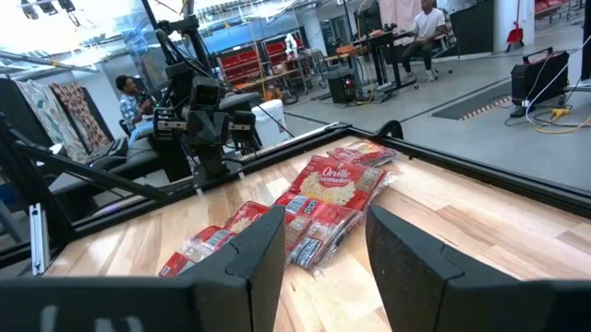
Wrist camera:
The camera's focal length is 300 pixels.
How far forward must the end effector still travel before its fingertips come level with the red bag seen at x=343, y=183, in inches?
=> 13.1 inches
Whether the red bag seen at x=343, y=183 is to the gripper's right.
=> yes
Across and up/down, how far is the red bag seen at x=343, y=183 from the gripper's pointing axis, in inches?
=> right by 2.3 inches / down by 5.3 inches
